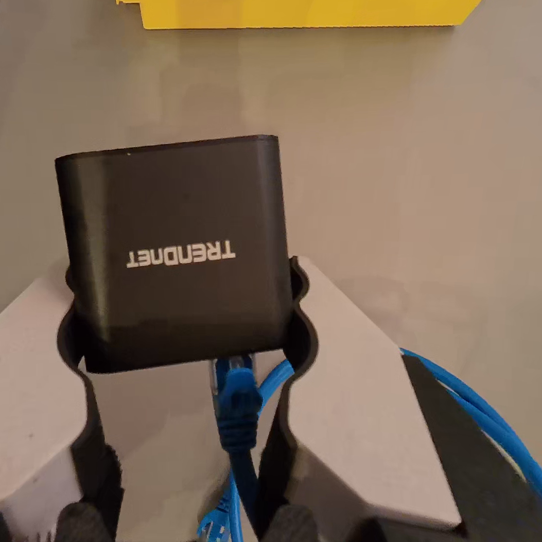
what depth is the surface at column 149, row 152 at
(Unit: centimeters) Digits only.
9.0
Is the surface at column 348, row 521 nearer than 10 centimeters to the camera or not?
yes
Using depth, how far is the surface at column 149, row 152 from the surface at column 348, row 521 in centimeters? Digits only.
8.0
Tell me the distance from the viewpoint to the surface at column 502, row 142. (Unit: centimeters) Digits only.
36.7
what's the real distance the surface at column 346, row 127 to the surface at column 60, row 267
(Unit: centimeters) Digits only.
28.2
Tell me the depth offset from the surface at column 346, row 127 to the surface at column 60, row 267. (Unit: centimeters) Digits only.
-23.6
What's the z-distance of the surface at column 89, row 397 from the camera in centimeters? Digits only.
7.1
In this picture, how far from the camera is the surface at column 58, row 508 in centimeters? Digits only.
6.0
